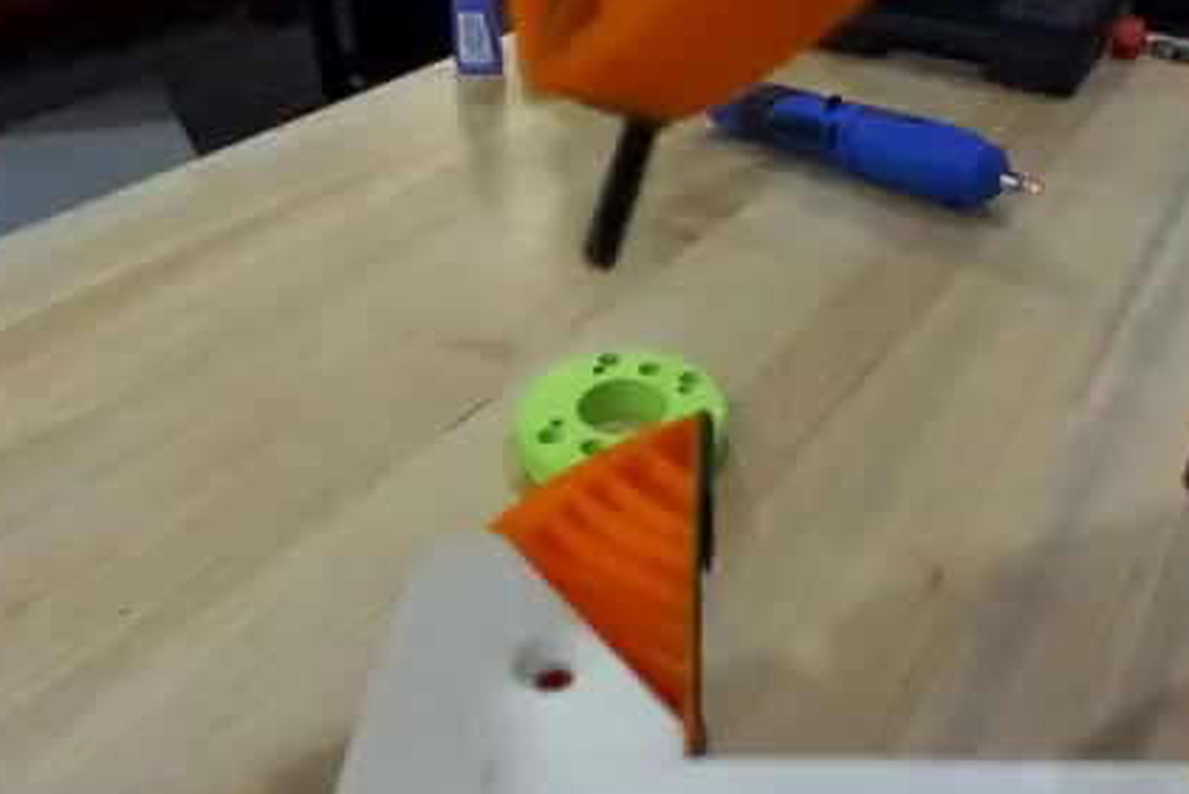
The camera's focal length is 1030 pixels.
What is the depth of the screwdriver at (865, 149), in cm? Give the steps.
Real span ≈ 4.4 cm
Edges: (857, 180), (877, 109)
Apparent span = √((877 − 857)² + (180 − 109)²) = 74 px
Depth = focal length × real span ÷ apparent span = 1030 × 4.4 ÷ 74 = 61.2 cm
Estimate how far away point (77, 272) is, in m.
0.537
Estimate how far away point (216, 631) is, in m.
0.355
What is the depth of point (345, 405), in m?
0.456
